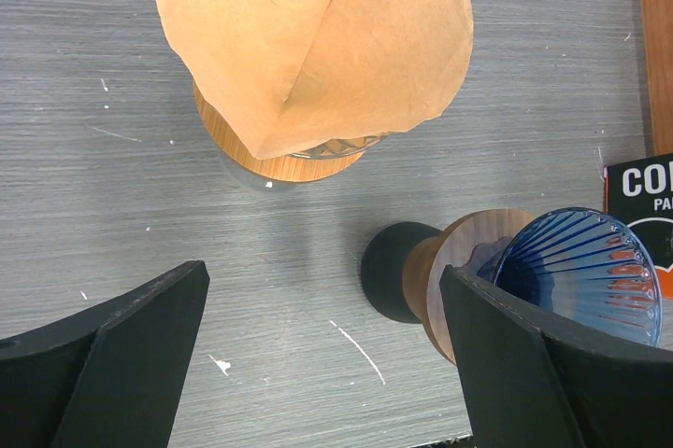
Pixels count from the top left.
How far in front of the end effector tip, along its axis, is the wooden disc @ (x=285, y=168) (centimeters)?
7 cm.
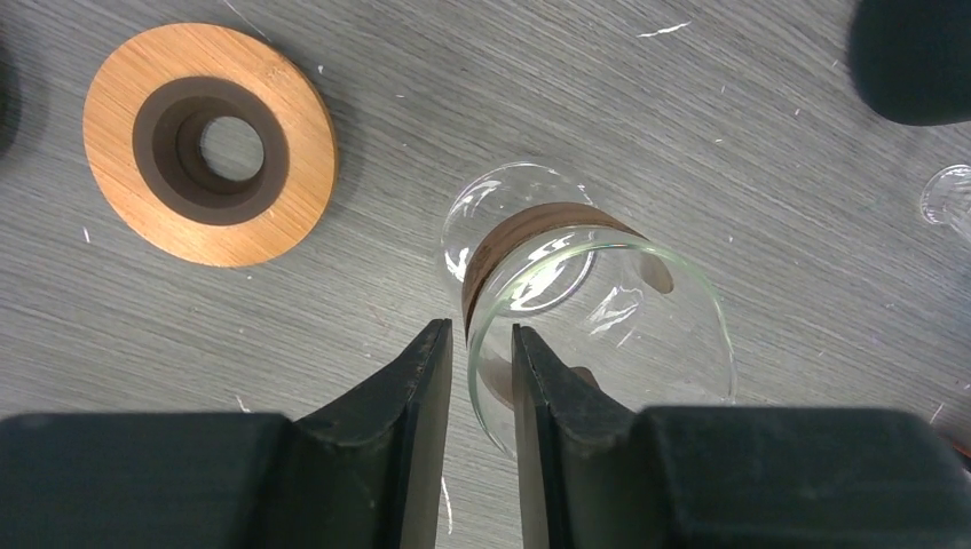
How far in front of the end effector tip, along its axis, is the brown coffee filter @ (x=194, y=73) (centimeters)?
11 cm.
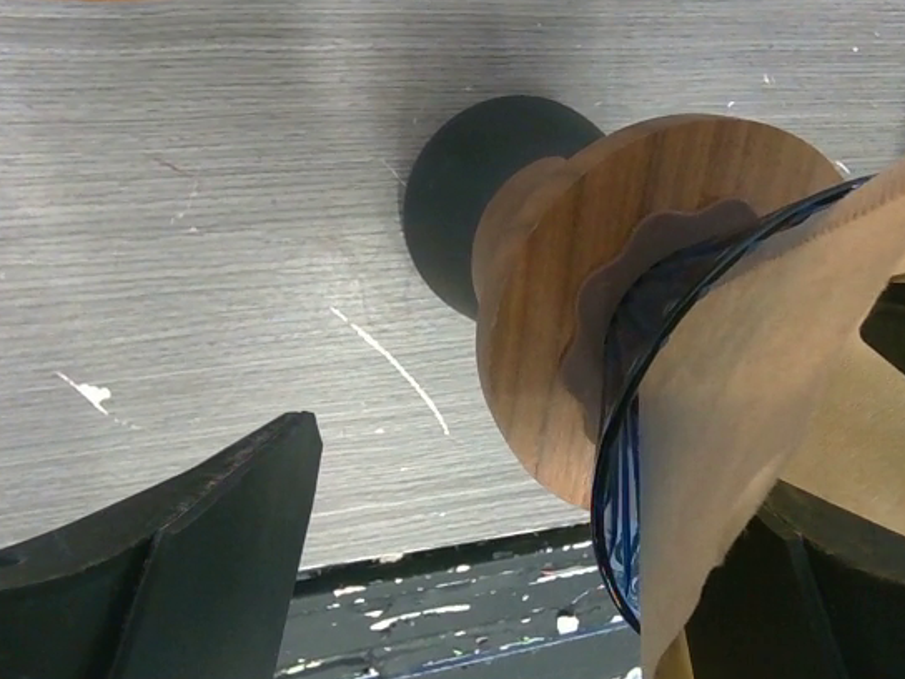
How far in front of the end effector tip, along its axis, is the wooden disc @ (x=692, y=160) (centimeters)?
4 cm.
